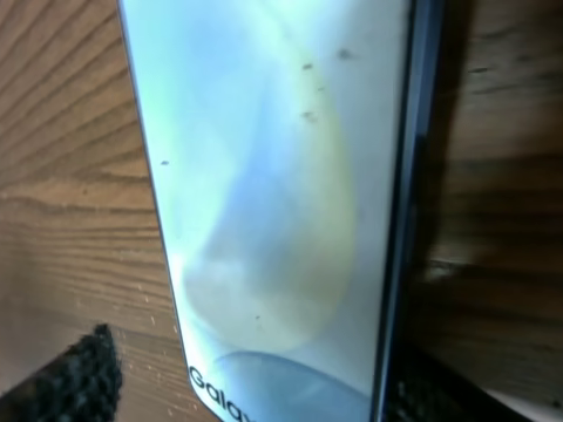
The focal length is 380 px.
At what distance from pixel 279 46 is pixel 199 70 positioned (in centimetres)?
2.1

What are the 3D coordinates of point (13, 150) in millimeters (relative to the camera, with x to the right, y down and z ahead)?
(-119, -27, 161)

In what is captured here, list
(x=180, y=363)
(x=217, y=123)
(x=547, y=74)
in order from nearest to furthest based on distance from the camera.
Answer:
(x=547, y=74) → (x=217, y=123) → (x=180, y=363)

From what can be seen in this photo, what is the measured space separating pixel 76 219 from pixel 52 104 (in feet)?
0.157

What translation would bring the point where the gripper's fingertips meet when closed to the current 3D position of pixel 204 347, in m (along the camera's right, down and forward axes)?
(-0.018, 0.009, 0.024)

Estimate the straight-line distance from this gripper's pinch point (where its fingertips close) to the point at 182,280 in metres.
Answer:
0.034

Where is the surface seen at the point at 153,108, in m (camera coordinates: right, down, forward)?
(-0.033, -0.026, 0.095)

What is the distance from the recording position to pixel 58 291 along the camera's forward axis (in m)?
0.193

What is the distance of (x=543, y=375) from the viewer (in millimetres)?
83

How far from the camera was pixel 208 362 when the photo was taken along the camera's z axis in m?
0.121

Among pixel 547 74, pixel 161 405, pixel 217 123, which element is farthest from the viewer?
pixel 161 405

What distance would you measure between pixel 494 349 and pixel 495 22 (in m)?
0.066

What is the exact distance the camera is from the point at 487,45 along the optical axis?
0.215 feet

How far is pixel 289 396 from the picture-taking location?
10.2 centimetres

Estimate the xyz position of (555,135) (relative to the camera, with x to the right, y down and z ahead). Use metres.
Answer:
(0.045, -0.013, 0.066)

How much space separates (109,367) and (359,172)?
67 mm

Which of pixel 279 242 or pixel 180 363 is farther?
pixel 180 363

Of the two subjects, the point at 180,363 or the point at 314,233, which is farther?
the point at 180,363

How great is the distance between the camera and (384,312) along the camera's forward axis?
81 millimetres

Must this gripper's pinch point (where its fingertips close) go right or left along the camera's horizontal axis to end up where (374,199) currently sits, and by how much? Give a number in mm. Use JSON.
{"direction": "right", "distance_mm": 23}

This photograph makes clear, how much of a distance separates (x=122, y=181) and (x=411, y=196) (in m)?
0.097

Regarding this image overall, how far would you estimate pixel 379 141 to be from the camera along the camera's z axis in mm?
67

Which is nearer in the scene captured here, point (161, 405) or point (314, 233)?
point (314, 233)

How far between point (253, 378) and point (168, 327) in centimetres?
5.8

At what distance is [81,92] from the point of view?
0.122 meters

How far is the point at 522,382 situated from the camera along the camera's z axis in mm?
85

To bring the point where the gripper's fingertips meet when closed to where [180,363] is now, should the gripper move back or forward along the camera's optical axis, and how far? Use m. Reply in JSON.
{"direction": "forward", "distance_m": 0.063}
